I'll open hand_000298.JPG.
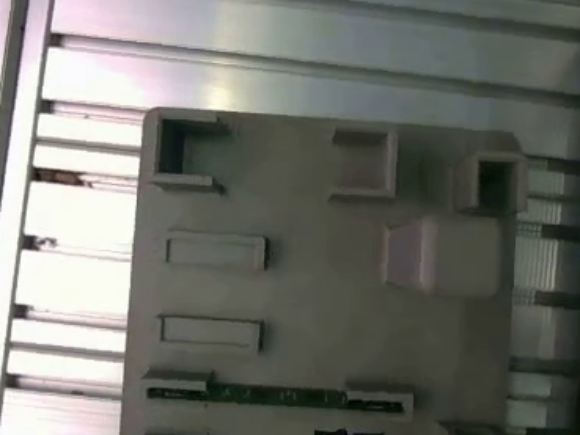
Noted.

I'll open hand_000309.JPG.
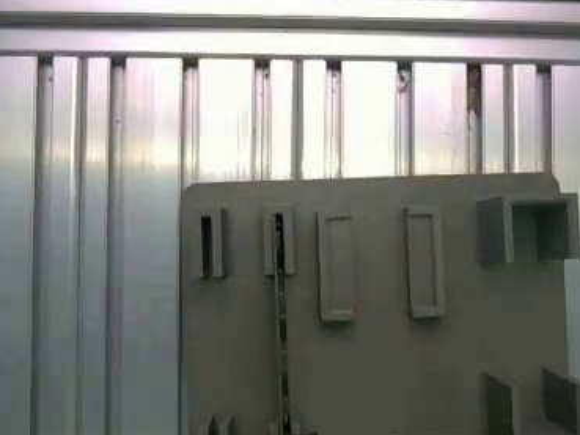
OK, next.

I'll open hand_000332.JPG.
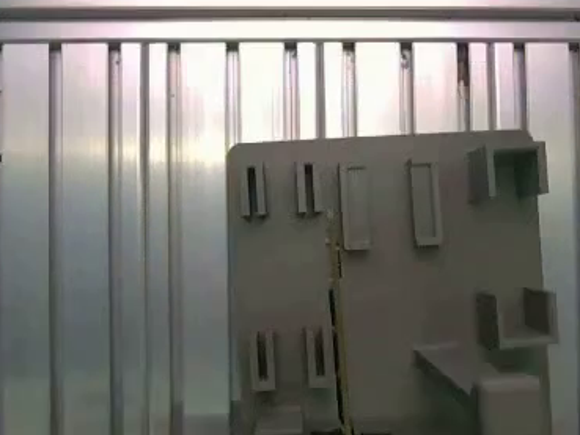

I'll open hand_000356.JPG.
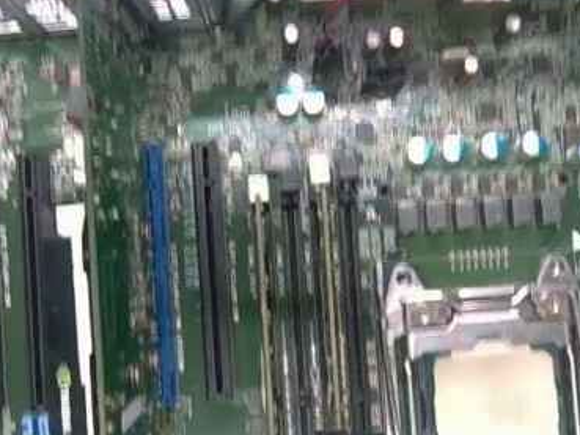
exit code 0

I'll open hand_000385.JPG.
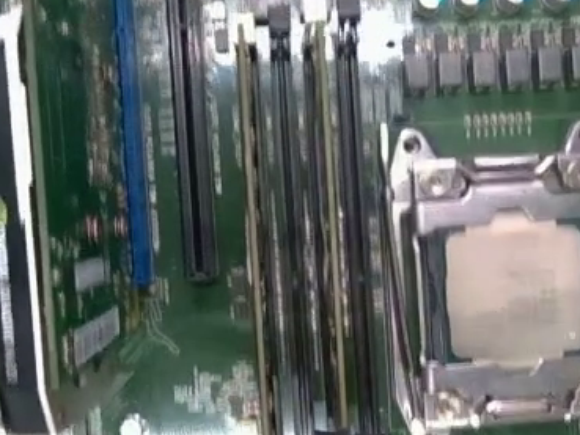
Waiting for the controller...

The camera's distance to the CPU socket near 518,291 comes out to nineteen centimetres.
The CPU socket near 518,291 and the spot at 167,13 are fourteen centimetres apart.
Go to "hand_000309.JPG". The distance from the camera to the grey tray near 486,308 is thirty-three centimetres.
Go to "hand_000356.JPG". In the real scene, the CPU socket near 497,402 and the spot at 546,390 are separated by two centimetres, point to point.
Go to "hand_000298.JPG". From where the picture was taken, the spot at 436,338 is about thirty-five centimetres away.
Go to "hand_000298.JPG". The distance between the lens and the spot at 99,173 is thirty-six centimetres.
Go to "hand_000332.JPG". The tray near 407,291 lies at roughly forty-one centimetres from the camera.
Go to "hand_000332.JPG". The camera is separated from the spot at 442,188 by forty-two centimetres.
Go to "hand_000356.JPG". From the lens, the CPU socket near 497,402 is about twenty-one centimetres away.
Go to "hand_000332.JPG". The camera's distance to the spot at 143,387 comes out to forty-two centimetres.
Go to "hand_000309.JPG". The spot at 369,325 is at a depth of thirty-three centimetres.
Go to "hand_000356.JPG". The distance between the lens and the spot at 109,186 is seventeen centimetres.
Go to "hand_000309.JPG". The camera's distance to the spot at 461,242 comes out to thirty-four centimetres.
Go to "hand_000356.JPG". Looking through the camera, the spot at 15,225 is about twenty-two centimetres away.
